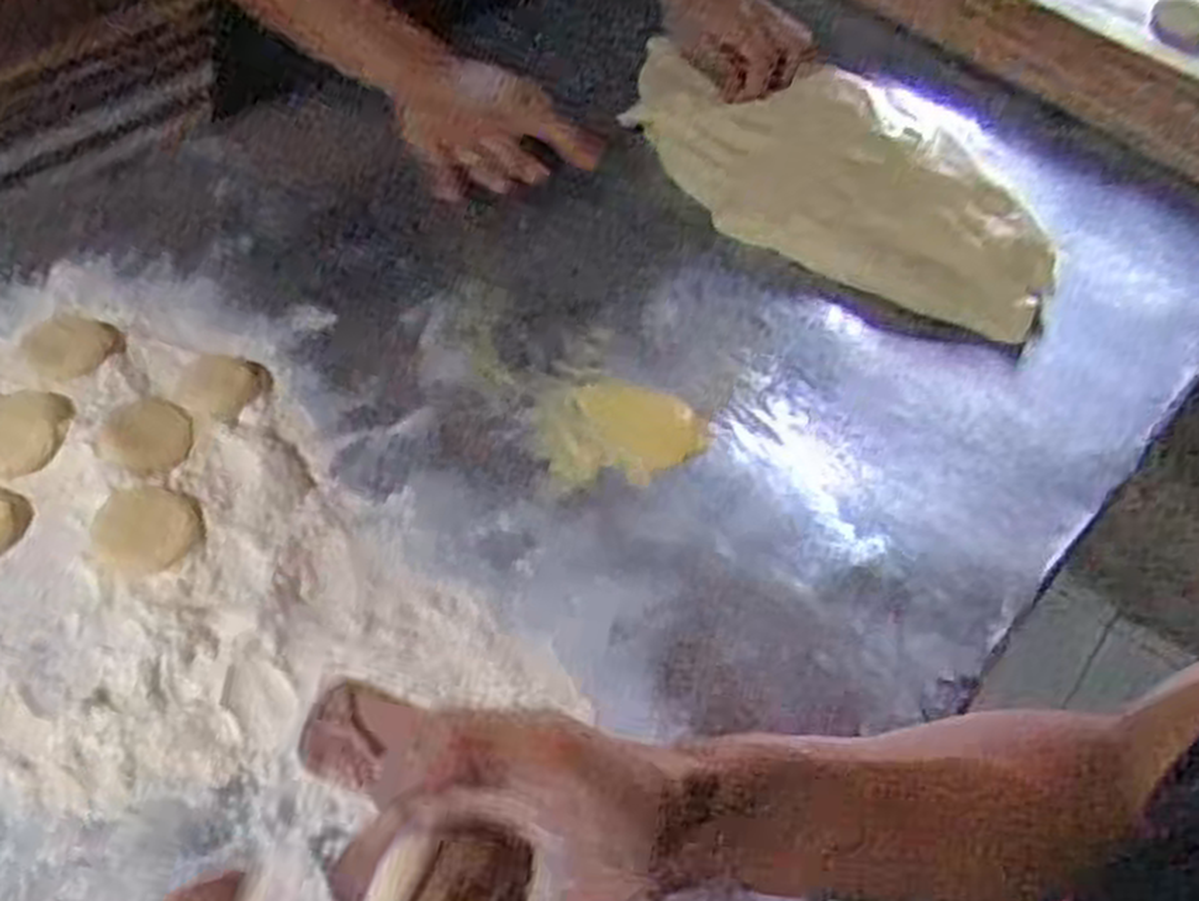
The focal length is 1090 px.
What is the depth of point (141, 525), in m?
0.545
